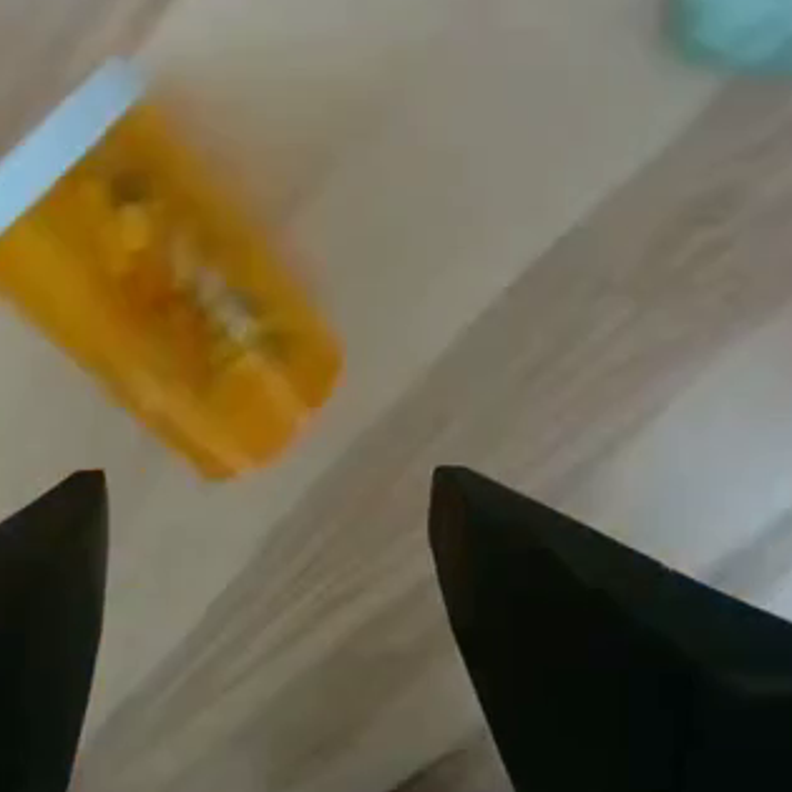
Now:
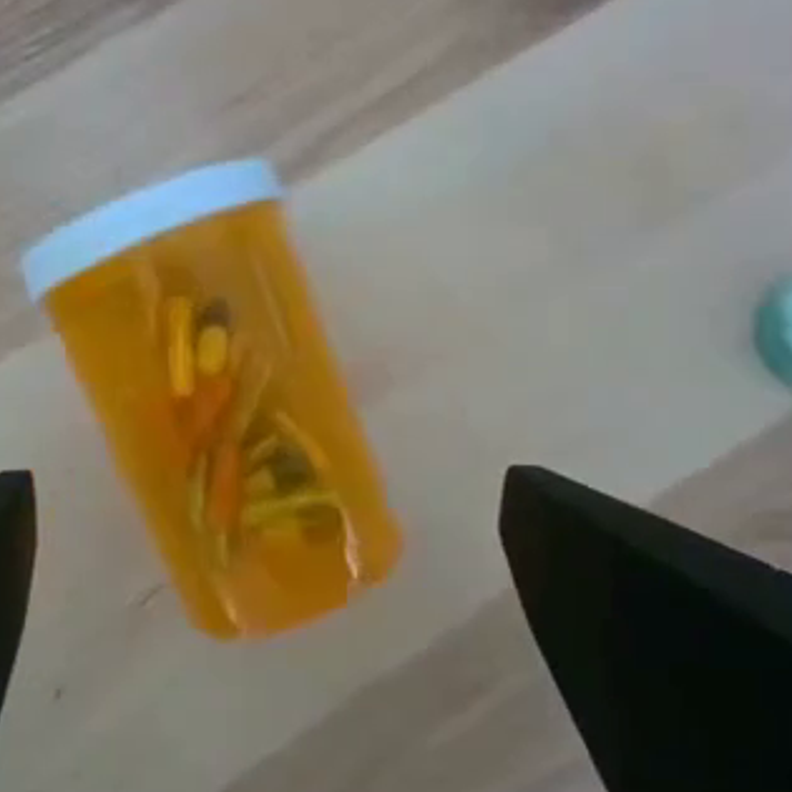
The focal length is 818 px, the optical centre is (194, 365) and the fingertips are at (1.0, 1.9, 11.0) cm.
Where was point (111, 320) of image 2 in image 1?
[32, 251]
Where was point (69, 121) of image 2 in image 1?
out of view
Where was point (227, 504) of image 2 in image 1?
[188, 351]
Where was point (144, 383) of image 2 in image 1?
[80, 282]
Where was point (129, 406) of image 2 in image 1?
[69, 308]
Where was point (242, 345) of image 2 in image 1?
[160, 213]
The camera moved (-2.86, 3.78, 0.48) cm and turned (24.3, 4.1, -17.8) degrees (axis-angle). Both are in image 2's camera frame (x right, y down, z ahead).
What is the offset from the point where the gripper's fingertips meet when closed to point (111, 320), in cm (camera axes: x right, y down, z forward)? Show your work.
Same point in image 1: (32, 251)
Lens distortion: small
Corrected for the turn = (32, 251) rotated by (-24.3, -4.1, 17.8) degrees = (-44, 544)
Shift in y = 544 − 320 = 224 px
Pixels from centre = 544 − 365 = 179 px
Depth = (focal length × move down − pixels from centre × move ahead) ÷ shift = (818 × 3.78 − 179 × 0.48) ÷ 224 = (3092.04 − 85.92) ÷ 224 = 3006.12 ÷ 224 = 13.4 cm
Right of the camera = (x − centre x) × depth ÷ focal length = (111 − 194) × 13.4 ÷ 818 = -1.4 cm
Down from the camera = (y − centre y) × depth ÷ focal length = (320 − 365) × 13.4 ÷ 818 = -0.7 cm
Offset = (right, down, depth) − fingertips = (-1.4, -0.7, 13.4) − (1.0, 1.9, 11.0) = (-2.4, -2.6, 2.4) cm
Would the fingertips close on that exact spot? no
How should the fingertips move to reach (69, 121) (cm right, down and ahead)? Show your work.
Same point in image 1: out of view, so can't triangulate
Estimated depth ≈ 16.1 cm
Right of the camera = (x − centre x) × depth ÷ focal length = (69 − 194) × 16.1 ÷ 818 = -2.5 cm
Down from the camera = (y − centre y) × depth ÷ focal length = (121 − 365) × 16.1 ÷ 818 = -4.8 cm
Offset = (right, down, depth) − fingertips = (-2.5, -4.8, 16.1) − (1.0, 1.9, 11.0) = (-3.5, -6.7, 5.1) cm
Would the fingertips close on that exact spot? no
